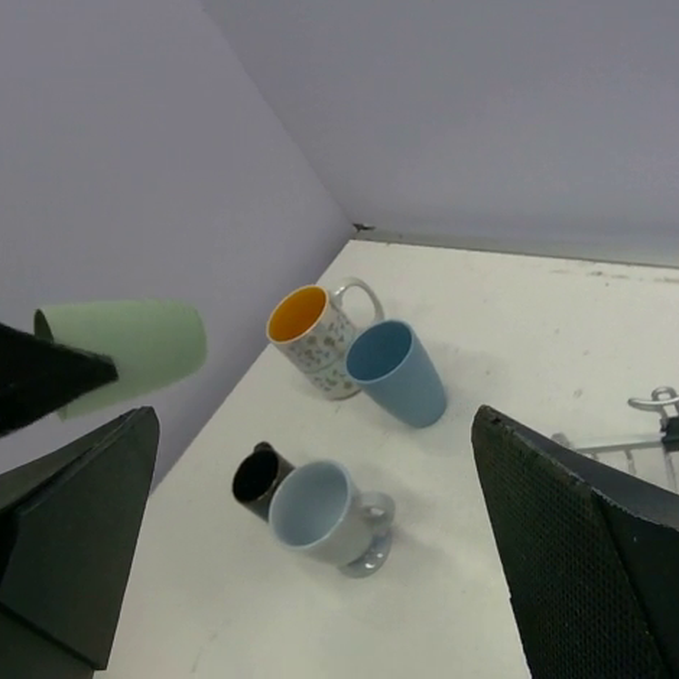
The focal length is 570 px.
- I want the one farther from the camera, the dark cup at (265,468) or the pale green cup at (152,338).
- The dark cup.
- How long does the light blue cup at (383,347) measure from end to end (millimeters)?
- 118mm.
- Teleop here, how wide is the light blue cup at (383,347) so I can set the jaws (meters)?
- 0.069m.
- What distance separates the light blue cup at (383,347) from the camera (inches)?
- 23.2in.
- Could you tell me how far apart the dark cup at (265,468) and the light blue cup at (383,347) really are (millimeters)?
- 175mm.
